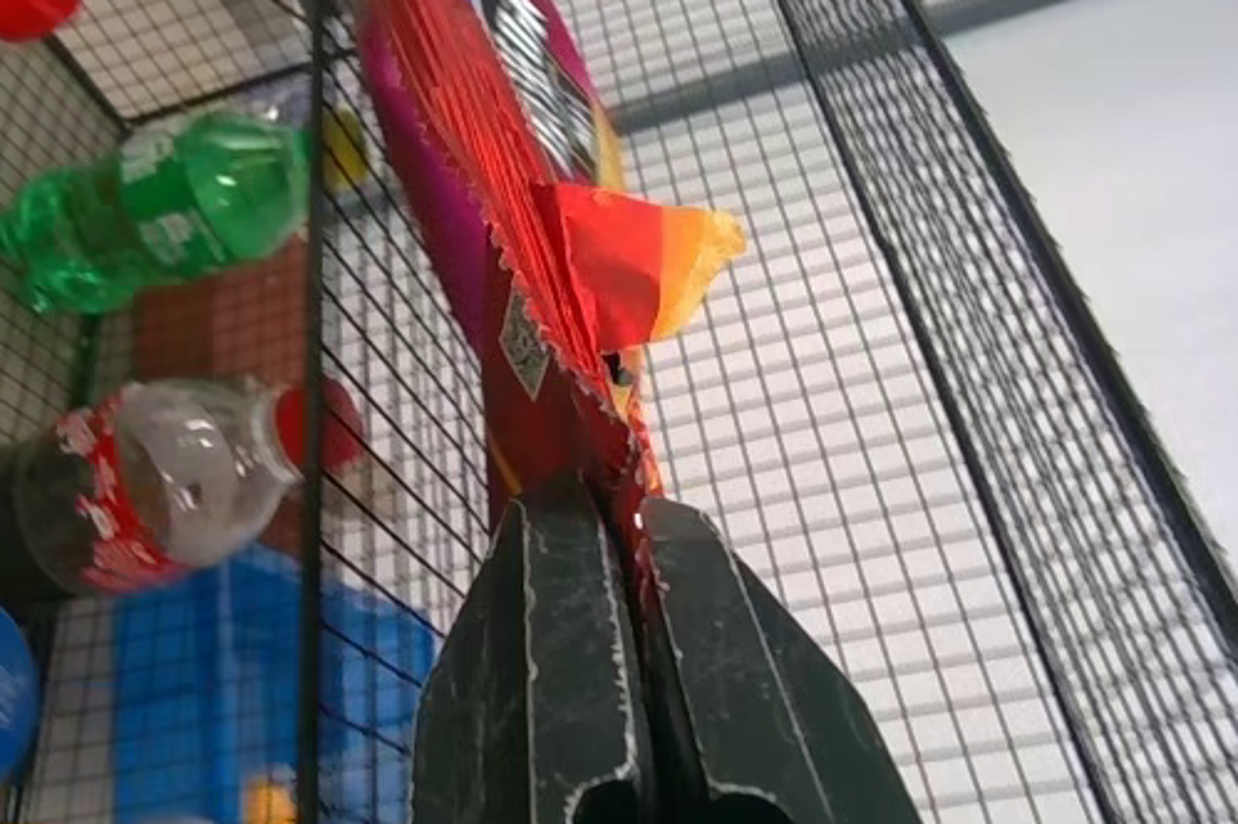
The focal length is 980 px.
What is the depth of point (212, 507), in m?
0.312
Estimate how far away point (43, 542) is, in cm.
31.0
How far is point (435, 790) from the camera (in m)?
0.063
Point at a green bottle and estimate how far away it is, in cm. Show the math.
Pixel: (202, 199)
Edges: (132, 142), (179, 280)
Span in the image = √((179 − 132)² + (280 − 142)²) = 146 px
Actual span ≈ 5.8 cm
Depth = focal length × actual span ÷ span in the image = 980 × 5.8 ÷ 146 = 38.9 cm
